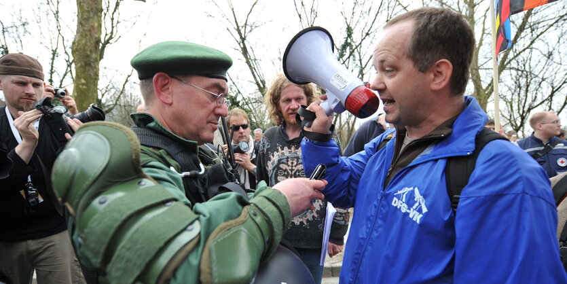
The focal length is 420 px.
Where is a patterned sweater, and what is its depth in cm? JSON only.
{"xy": [291, 166], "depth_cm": 184.7}
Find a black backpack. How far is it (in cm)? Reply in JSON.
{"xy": [460, 165], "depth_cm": 100.7}
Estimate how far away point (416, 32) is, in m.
1.101
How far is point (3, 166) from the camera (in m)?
1.701
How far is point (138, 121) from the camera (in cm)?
112.6
